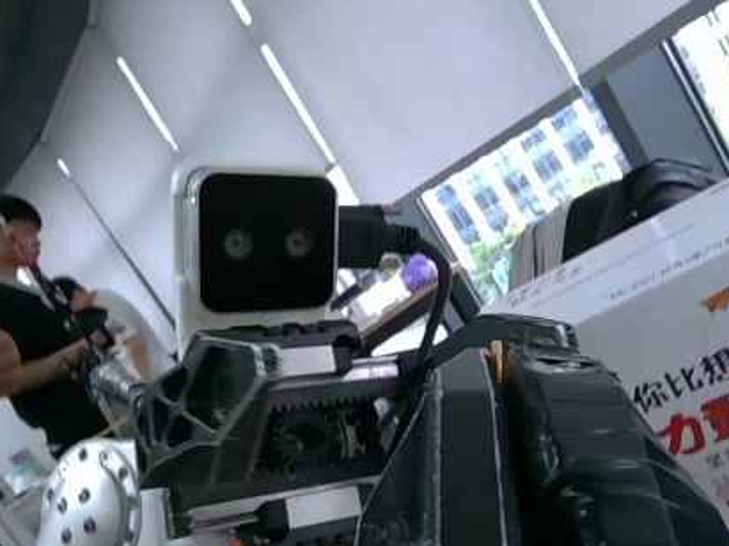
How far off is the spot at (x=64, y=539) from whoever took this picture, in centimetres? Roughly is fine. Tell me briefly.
The spot at (x=64, y=539) has a depth from the camera of 26 cm.
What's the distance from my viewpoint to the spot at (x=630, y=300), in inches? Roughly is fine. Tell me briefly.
The spot at (x=630, y=300) is at a depth of 10 in.
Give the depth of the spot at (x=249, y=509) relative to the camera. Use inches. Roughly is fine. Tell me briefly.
The estimated depth of the spot at (x=249, y=509) from the camera is 6 in.
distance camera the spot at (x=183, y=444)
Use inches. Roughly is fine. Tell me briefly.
The depth of the spot at (x=183, y=444) is 6 in.
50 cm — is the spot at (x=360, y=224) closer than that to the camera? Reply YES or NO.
YES.
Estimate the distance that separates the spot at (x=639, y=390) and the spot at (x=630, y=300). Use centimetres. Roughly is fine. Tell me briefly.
The distance of the spot at (x=639, y=390) from the spot at (x=630, y=300) is about 4 cm.
